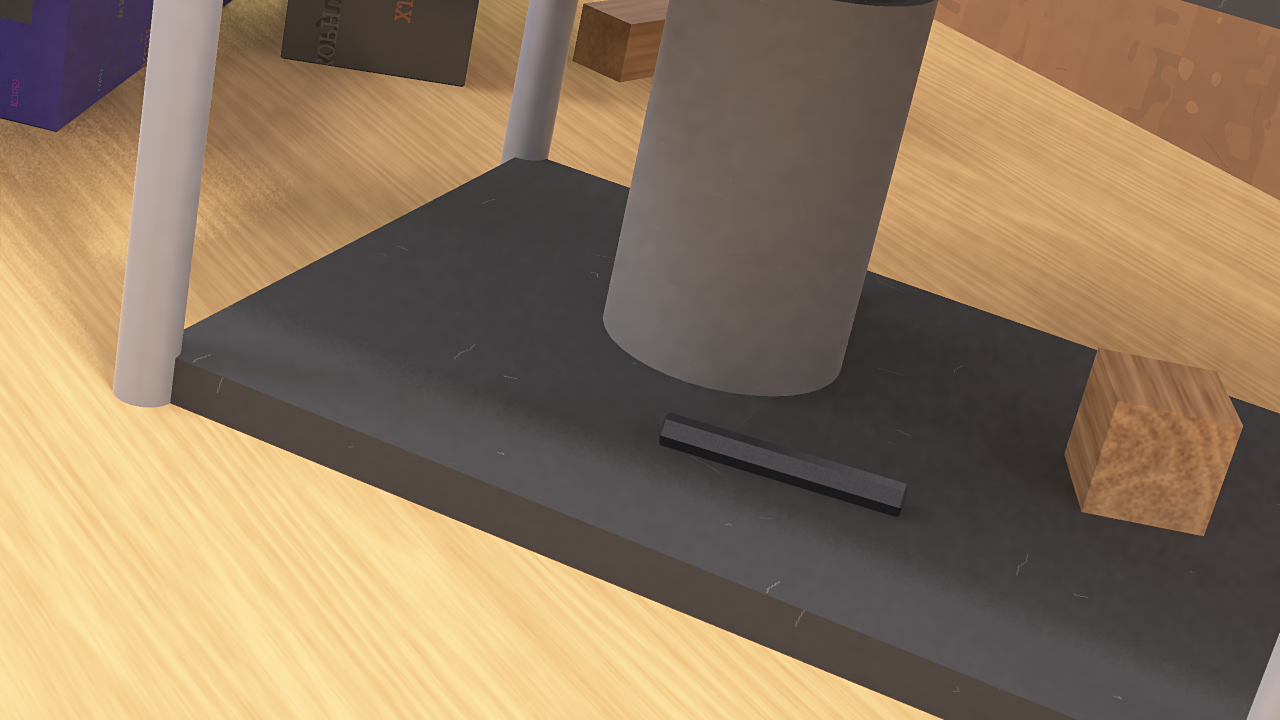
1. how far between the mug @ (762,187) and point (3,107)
27.6 cm
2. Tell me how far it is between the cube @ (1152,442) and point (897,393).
8.2 cm
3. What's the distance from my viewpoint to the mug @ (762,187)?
56.4 cm
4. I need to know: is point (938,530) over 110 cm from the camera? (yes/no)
no
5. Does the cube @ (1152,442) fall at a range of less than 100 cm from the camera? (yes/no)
yes
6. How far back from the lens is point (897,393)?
61.2 cm
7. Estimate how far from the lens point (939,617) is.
50.1 cm
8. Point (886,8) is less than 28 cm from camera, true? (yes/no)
no
